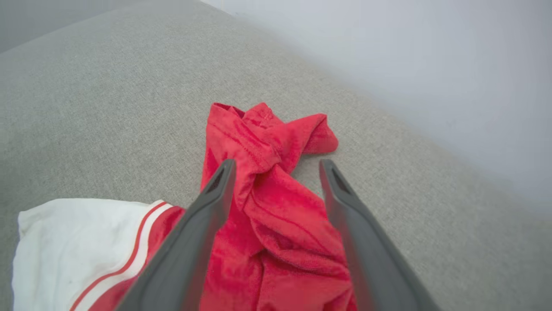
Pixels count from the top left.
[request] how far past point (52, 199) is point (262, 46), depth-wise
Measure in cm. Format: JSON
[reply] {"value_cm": 16.6}
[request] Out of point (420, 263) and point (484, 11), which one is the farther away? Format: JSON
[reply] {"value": "point (484, 11)"}
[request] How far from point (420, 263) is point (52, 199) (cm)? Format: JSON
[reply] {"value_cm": 33.0}
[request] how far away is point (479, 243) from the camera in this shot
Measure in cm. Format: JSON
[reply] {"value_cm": 17.8}
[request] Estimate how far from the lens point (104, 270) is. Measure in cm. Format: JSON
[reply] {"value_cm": 15.3}
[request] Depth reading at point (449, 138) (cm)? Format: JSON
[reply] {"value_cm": 36.5}
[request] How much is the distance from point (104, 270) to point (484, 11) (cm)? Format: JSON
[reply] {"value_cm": 49.2}
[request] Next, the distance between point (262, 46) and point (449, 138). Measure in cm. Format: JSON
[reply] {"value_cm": 36.6}
